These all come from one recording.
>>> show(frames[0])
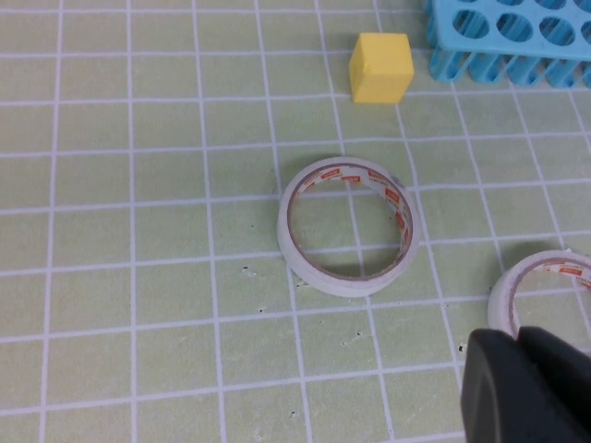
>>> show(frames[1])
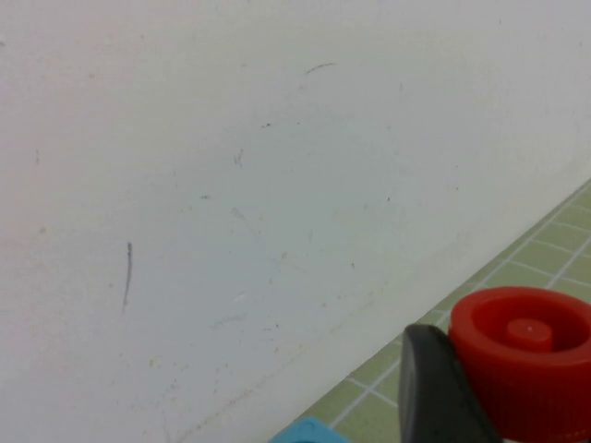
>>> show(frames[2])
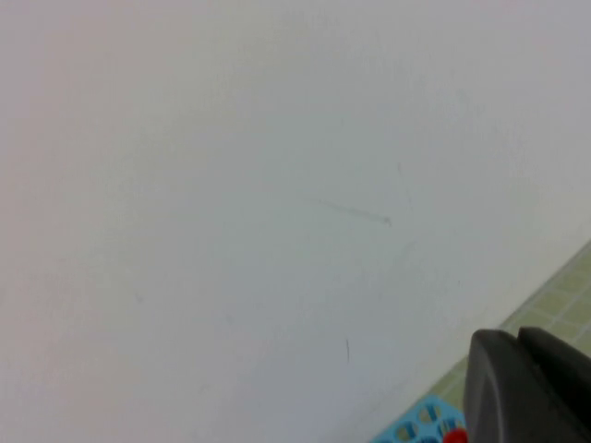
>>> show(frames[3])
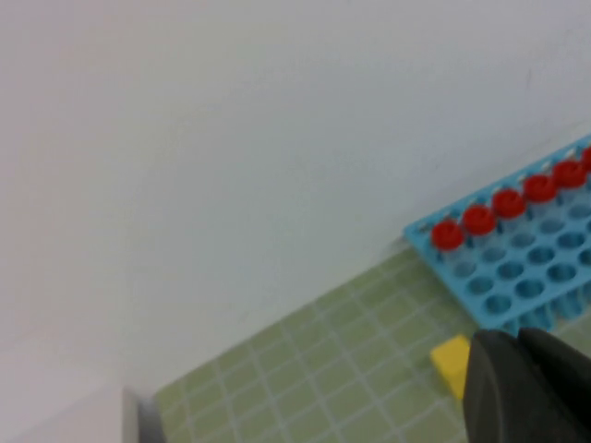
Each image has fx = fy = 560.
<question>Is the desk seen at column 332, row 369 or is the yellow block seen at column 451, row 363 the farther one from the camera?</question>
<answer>desk</answer>
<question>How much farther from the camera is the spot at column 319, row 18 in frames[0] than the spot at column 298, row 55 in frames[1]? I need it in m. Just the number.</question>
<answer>0.228</answer>
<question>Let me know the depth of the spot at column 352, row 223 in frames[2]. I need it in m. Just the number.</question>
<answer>0.584</answer>
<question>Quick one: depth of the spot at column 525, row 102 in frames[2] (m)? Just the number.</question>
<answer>0.679</answer>
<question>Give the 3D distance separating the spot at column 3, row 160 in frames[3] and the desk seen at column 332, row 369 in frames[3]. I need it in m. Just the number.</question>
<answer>0.411</answer>
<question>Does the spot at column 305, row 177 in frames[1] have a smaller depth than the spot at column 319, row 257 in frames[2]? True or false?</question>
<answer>True.</answer>
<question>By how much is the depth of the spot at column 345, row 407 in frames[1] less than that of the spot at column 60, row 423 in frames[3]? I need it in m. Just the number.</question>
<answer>0.370</answer>
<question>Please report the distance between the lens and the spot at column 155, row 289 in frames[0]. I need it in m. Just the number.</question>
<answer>0.376</answer>
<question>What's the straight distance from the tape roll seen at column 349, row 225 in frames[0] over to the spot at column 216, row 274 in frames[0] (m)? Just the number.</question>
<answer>0.105</answer>
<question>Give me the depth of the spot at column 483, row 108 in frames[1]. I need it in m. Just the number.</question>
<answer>0.419</answer>
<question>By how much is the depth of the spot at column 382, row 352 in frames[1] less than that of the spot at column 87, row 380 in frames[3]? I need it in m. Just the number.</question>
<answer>0.321</answer>
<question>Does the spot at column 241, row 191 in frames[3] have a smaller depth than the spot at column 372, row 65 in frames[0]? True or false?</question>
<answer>False.</answer>
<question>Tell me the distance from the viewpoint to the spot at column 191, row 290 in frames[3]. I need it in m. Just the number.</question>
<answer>0.685</answer>
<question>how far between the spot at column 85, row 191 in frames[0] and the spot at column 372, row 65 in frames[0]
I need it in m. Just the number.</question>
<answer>0.234</answer>
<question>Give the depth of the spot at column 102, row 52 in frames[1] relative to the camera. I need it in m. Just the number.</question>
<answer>0.209</answer>
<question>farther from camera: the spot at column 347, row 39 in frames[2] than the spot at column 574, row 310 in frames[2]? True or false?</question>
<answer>False.</answer>
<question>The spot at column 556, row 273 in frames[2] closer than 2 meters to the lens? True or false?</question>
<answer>True.</answer>
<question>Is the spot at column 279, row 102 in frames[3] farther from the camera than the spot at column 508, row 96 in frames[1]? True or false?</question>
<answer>True.</answer>
